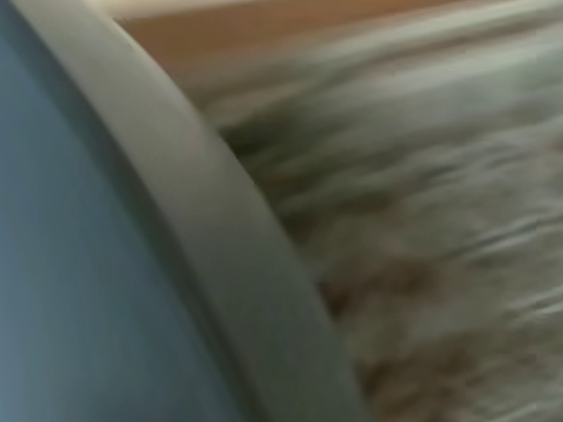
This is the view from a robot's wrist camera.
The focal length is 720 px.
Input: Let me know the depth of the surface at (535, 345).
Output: 40.3 centimeters
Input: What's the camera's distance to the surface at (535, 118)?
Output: 46.7 centimeters
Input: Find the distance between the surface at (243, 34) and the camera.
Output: 52.6 centimeters
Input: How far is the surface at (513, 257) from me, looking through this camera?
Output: 43.3 centimeters
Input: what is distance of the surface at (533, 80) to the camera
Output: 47.3 centimeters
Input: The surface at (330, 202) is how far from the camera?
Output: 45.4 centimeters
